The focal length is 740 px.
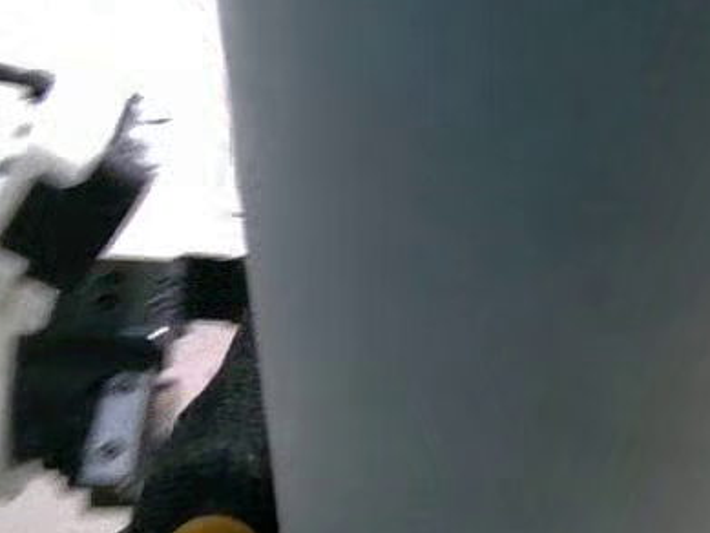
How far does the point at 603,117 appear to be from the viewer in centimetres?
4.0

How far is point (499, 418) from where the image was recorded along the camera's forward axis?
0.167ft

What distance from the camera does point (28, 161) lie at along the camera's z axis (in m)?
0.171

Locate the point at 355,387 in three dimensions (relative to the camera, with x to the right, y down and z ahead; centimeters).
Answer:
(0.0, 0.9, 5.5)

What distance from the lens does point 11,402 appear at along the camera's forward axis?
19.1cm

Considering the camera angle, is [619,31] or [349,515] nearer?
[619,31]

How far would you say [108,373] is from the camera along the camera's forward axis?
0.192 m

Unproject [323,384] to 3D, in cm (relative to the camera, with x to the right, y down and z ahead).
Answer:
(-0.2, 0.9, 5.6)

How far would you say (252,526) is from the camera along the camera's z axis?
68 mm

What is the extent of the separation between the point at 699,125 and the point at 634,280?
0.010 meters

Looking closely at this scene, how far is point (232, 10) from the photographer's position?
0.162 feet

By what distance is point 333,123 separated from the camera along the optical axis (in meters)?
0.046

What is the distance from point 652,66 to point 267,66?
0.024 m

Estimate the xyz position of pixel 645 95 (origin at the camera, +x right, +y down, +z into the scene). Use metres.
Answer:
(0.016, -0.009, 0.039)

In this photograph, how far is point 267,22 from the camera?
4.7 centimetres

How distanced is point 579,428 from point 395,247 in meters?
0.017

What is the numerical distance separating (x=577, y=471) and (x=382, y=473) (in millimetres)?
15

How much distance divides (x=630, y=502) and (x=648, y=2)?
3.5 centimetres
